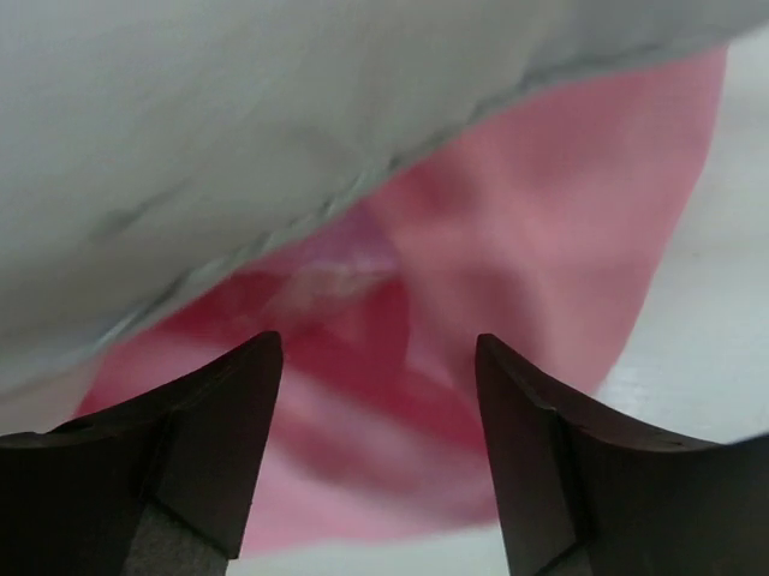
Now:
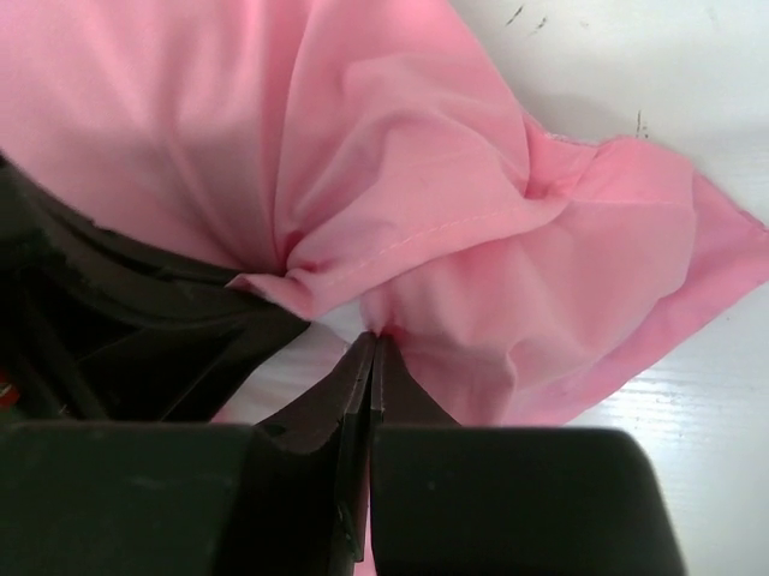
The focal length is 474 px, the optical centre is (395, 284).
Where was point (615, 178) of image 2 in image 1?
out of view
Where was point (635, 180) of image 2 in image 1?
out of view
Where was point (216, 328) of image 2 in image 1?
moved
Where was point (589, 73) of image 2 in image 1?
out of view
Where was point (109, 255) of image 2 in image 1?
moved
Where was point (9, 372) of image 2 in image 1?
moved
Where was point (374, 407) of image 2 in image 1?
on the gripper
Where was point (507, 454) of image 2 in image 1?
on the gripper
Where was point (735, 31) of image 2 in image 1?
out of view
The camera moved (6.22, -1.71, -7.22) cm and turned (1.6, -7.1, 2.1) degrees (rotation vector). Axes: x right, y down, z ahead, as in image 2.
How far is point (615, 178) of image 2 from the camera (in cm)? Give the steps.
In image 1: out of view, so can't triangulate
Depth: about 20.3 cm
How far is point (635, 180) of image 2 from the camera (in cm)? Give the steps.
In image 1: out of view, so can't triangulate
Depth: about 20.4 cm
